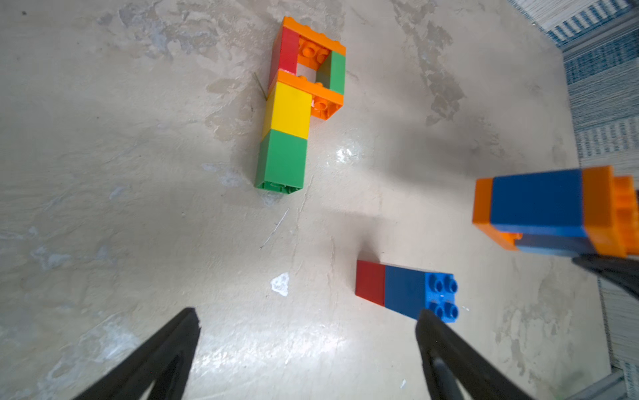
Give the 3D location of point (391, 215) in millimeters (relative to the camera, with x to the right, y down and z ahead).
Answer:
(91, 22, 247)

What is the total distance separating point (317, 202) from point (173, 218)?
116mm

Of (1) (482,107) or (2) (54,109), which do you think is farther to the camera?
(1) (482,107)

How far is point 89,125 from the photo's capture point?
149 millimetres

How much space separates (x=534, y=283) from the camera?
35.6cm

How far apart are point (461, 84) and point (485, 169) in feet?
0.423

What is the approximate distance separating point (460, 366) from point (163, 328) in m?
0.100

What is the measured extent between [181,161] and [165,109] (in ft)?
0.127

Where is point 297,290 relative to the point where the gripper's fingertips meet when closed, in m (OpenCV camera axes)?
(-0.010, 0.027, 0.096)

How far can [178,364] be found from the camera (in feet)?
0.269

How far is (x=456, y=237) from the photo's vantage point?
289mm

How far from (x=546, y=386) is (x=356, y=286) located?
371mm

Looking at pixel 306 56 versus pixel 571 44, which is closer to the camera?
pixel 306 56

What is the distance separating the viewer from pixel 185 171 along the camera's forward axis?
0.553ft

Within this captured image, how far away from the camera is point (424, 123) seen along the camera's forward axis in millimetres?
296

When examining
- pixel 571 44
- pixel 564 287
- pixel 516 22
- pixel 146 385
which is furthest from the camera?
pixel 571 44

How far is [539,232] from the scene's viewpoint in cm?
13.0

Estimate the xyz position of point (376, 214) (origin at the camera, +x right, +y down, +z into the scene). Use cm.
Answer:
(7.2, 2.0, 23.9)

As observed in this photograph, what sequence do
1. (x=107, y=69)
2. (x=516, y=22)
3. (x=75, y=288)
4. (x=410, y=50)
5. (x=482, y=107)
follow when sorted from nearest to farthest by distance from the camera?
(x=75, y=288)
(x=107, y=69)
(x=410, y=50)
(x=482, y=107)
(x=516, y=22)

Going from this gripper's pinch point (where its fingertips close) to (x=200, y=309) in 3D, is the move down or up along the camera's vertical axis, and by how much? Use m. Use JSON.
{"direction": "down", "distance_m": 0.026}

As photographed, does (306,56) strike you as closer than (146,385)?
No

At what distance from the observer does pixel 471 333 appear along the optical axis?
0.275 metres

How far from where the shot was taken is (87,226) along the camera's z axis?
0.462 ft

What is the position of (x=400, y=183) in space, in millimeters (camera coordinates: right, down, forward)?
(106, -12, 260)

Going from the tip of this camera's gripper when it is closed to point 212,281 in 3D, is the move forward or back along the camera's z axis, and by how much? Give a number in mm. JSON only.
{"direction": "forward", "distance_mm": 70}

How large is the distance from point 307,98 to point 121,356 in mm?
209

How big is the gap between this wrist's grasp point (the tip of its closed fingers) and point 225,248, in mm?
101
